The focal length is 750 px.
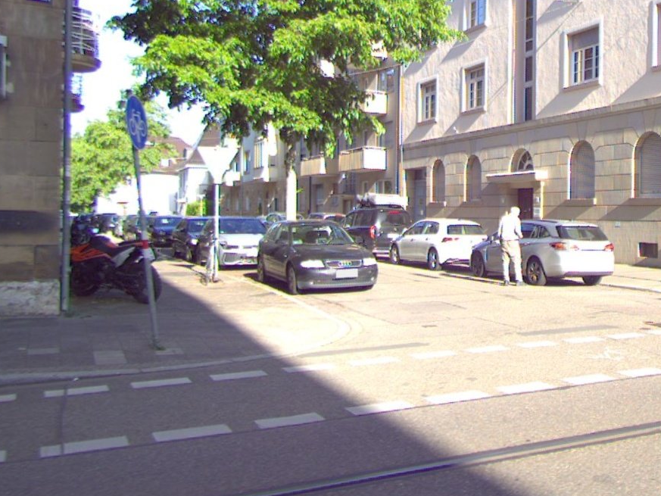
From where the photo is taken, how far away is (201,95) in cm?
1733

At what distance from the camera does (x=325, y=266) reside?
14.7 m

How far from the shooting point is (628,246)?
69.0 feet

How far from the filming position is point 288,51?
15.9m

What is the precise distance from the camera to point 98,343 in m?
8.92

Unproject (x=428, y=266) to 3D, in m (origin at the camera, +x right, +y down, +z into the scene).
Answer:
(2.68, 0.51, 20.19)

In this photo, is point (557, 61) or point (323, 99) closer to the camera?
point (323, 99)

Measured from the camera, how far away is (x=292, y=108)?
16.8 meters

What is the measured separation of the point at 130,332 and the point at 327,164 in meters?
36.0

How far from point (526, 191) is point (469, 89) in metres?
6.07

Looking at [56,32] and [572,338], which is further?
[56,32]

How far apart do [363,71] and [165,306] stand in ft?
102

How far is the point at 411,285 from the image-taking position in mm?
14939

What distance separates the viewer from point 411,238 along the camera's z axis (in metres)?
22.4

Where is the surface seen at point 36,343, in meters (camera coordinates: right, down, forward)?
(-3.08, 0.97, 8.90)

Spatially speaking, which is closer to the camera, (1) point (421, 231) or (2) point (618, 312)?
(2) point (618, 312)

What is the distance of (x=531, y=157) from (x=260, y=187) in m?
39.1

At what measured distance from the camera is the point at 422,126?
3414 cm

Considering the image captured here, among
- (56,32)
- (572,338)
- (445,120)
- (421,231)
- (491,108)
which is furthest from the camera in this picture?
(445,120)

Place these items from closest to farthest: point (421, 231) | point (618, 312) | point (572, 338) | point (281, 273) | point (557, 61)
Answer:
point (572, 338)
point (618, 312)
point (281, 273)
point (421, 231)
point (557, 61)

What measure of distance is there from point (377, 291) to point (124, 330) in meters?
5.49

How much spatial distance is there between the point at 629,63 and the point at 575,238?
7.97m

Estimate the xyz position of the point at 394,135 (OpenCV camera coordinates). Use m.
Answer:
(3.17, -5.37, 37.01)
